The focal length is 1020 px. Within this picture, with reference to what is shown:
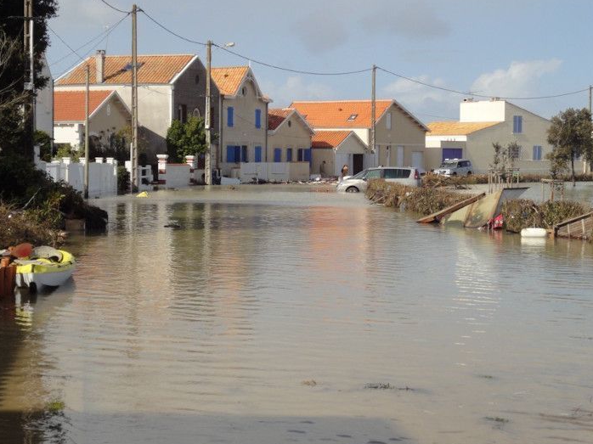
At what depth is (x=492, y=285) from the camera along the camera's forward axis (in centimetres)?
1778

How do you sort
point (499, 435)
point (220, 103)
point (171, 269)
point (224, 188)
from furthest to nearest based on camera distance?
point (220, 103) → point (224, 188) → point (171, 269) → point (499, 435)

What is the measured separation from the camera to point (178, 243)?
79.5 feet

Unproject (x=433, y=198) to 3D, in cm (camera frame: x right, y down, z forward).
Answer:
(484, -84, 3598)

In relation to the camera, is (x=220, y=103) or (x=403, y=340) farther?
(x=220, y=103)

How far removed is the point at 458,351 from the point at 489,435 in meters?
3.40

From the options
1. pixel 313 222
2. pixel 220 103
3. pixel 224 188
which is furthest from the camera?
pixel 220 103

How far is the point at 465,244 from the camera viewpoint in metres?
25.5

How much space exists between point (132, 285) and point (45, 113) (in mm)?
38398

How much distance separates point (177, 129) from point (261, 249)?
37.8 metres

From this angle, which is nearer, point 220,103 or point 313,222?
point 313,222

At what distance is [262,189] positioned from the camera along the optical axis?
57167 millimetres

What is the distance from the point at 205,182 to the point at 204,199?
1707cm

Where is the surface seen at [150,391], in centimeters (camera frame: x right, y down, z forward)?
(-139, 162, 971)

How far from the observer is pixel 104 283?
1703 centimetres

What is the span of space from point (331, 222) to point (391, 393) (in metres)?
22.3

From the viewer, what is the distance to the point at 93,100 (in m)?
55.9

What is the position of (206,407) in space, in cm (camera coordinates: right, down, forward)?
(-81, 167, 917)

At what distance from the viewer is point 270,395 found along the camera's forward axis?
31.6 feet

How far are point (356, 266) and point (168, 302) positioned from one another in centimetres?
614

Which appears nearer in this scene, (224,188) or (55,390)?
(55,390)

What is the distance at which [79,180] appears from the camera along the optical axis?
136 feet

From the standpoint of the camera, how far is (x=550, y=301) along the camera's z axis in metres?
16.0
